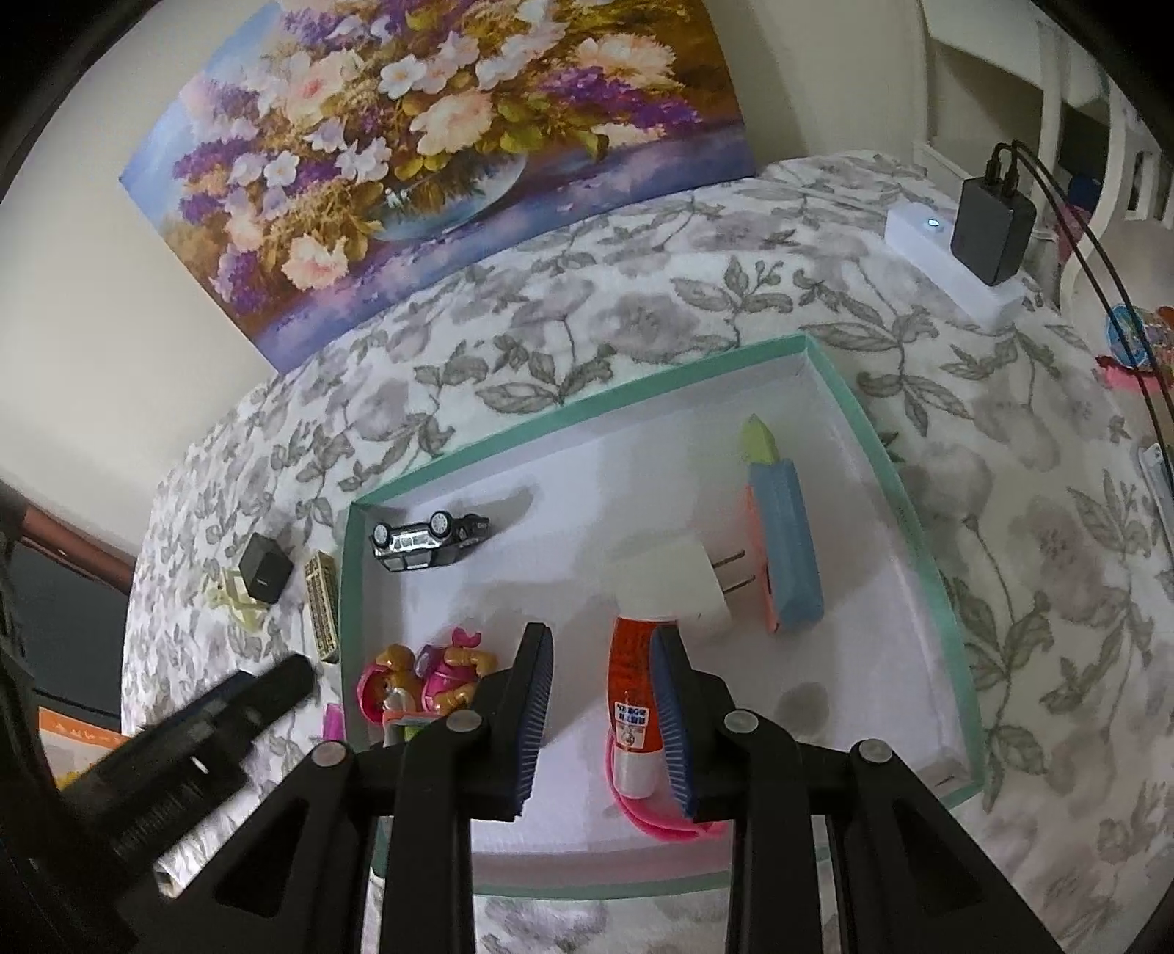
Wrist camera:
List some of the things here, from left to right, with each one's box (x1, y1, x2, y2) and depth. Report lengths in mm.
1. black cube: [238, 533, 293, 605], 292 mm
2. white tray: [342, 335, 982, 897], 246 mm
3. silver toy car: [371, 511, 490, 572], 227 mm
4. pink toy figure: [415, 627, 497, 716], 199 mm
5. orange glue stick: [608, 617, 665, 799], 152 mm
6. white power adapter: [610, 536, 732, 641], 181 mm
7. blue eraser: [748, 459, 824, 629], 151 mm

